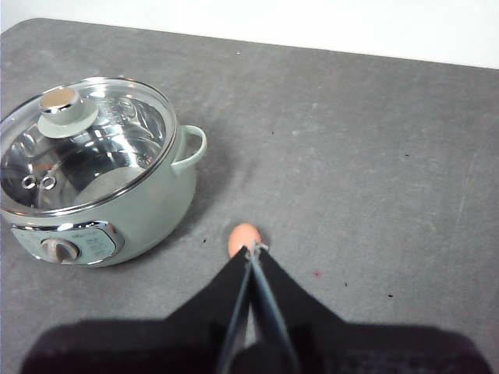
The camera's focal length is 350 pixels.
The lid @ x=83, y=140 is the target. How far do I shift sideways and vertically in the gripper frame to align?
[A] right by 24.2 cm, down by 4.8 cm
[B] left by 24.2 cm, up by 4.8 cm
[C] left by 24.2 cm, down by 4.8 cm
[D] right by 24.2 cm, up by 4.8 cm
C

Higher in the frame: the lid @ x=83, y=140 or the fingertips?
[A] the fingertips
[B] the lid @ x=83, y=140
B

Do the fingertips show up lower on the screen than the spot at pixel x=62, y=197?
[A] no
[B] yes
B

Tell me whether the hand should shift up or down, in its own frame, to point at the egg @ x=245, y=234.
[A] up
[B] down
B

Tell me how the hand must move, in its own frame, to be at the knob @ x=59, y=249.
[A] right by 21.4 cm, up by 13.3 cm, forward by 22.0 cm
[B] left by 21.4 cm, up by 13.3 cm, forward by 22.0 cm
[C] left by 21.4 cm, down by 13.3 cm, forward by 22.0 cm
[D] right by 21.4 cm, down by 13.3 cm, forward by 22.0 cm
C

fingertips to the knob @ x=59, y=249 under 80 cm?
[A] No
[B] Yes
B

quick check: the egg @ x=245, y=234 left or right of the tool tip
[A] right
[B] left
B

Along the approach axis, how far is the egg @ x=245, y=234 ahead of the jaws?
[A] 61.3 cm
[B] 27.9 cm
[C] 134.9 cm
B

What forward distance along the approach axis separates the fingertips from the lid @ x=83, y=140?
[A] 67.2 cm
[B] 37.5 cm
B

